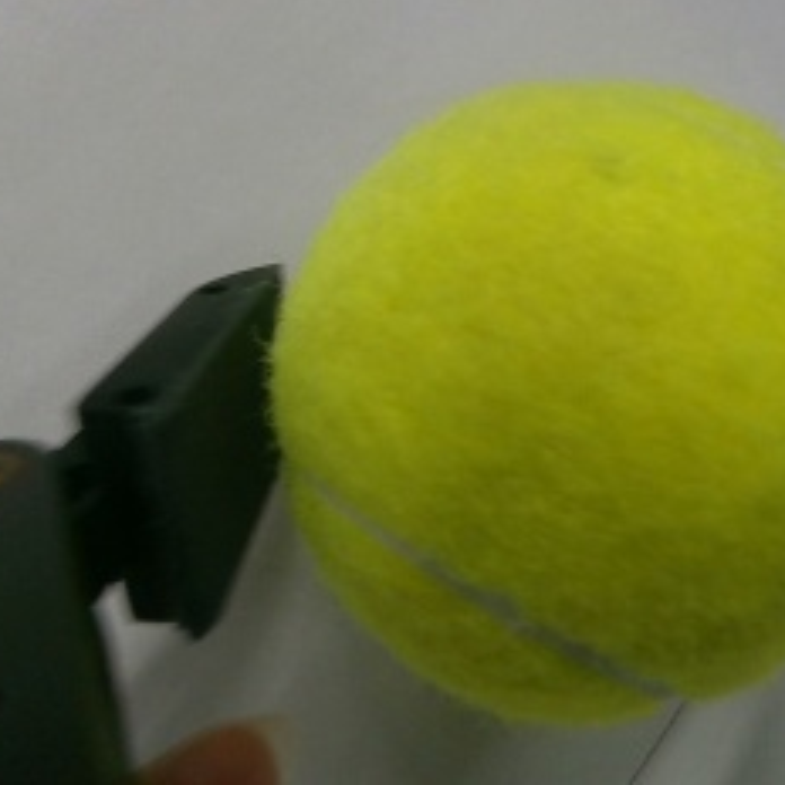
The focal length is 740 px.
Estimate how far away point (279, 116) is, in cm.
12.3
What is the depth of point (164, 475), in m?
0.070
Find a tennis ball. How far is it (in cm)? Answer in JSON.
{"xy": [597, 350], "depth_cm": 5.2}
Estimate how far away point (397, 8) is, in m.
0.133
